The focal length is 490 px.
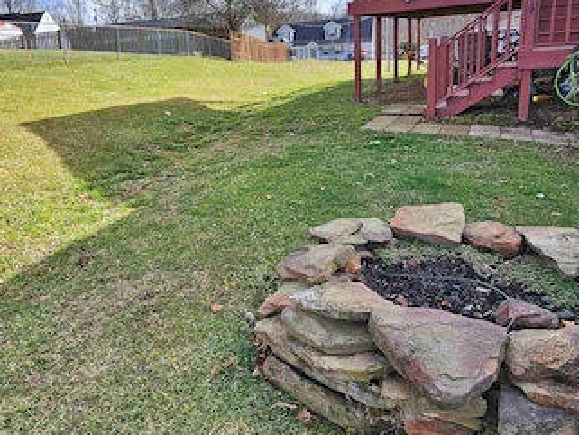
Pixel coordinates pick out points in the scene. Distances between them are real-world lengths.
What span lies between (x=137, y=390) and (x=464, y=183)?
313 centimetres

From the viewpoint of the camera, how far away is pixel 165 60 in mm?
14964

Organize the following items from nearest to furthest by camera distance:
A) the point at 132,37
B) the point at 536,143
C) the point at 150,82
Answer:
the point at 536,143, the point at 150,82, the point at 132,37

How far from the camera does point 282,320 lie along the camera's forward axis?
85.4 inches

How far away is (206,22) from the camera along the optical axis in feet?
95.1

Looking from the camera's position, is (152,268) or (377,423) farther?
(152,268)

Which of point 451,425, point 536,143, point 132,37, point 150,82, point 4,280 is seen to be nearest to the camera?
point 451,425

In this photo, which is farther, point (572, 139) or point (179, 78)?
point (179, 78)

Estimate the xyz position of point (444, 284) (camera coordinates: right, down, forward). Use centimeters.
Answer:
(68, 28, 237)

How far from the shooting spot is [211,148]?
6.18 m

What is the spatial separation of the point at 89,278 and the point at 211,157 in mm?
2945

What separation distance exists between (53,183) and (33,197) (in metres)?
0.40

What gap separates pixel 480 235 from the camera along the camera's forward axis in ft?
8.98

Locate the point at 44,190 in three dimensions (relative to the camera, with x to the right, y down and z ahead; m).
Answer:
(-2.33, -0.26, 4.33)

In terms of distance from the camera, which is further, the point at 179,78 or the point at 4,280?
the point at 179,78

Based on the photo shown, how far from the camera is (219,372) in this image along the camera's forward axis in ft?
7.24

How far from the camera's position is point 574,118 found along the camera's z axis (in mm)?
6545

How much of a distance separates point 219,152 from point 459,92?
3381 millimetres

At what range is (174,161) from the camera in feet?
18.4

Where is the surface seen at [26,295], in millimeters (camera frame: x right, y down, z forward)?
(-1574, 452, 2785)

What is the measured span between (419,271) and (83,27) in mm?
16412

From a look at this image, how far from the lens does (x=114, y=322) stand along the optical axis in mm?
2529

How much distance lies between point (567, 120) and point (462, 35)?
5.49 feet
